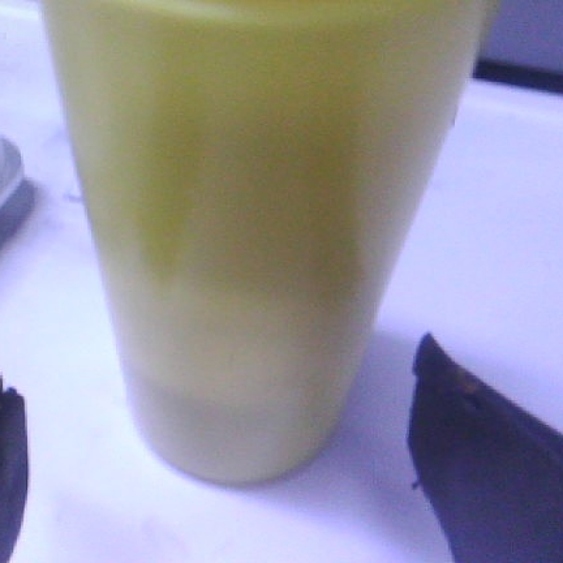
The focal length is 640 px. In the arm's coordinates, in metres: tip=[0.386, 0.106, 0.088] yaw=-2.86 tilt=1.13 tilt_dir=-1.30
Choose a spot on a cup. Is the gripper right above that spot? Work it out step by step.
Cup: pixel (261, 86)
Spot straight below the gripper: (217, 547)
Offset right in the picture ≈ 0.006 m
Offset up in the picture ≈ 0.006 m
Picture right, in the arm's axes = (cos(yaw), sin(yaw)) = (cos(-2.86), sin(-2.86)) = (-0.961, -0.278)
Picture up, in the arm's axes = (-sin(yaw), cos(yaw)) = (0.278, -0.961)
Move = offset right * picture right + offset up * picture up = 0.006 * (-0.961, -0.278) + 0.006 * (0.278, -0.961) = (-0.004, -0.007) m
New position = tip + move = (0.386, 0.106) + (-0.004, -0.007) = (0.382, 0.099) m
Distance to move = sqrt((-0.004)^2 + (-0.007)^2) = 0.008 m
Lined up (within 0.02 m)? 0.008 < 0.02, so yes
